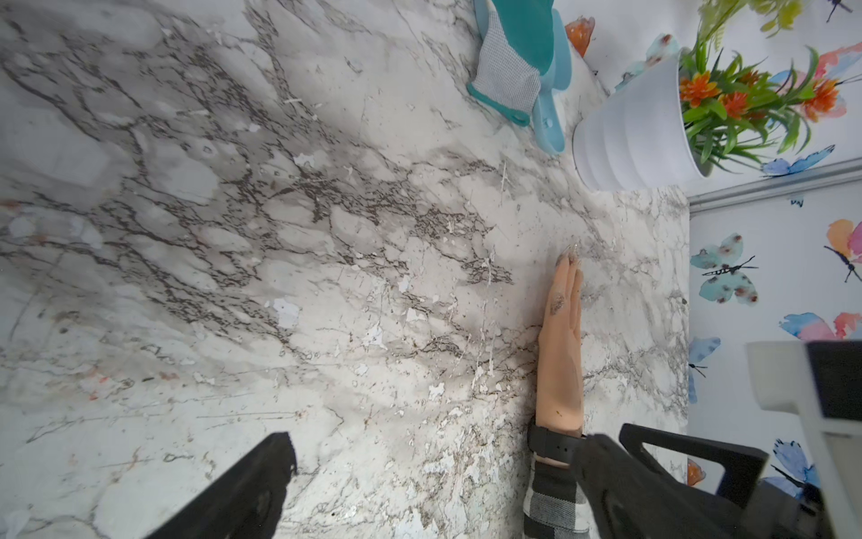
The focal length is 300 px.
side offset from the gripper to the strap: right 0.105 m
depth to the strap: 0.262 m
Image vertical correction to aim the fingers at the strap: down
